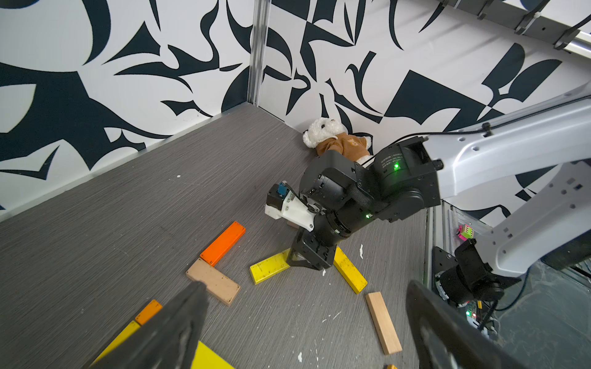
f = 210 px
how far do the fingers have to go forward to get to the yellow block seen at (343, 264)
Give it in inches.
It's 9.8 in.
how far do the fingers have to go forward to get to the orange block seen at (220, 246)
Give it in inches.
It's 9.1 in.
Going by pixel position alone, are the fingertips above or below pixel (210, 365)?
The fingertips appear above pixel (210, 365) in the image.
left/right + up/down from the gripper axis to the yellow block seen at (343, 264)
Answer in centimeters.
The alignment correction needed for the yellow block seen at (343, 264) in the gripper's frame is 9.1 cm to the right and 26.4 cm down.
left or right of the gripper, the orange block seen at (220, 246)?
The answer is left.
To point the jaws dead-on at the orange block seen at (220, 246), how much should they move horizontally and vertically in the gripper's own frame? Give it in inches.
Shift 6.0 in to the left and 7.8 in down.
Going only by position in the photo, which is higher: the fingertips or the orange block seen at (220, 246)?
The orange block seen at (220, 246) is higher in the photo.
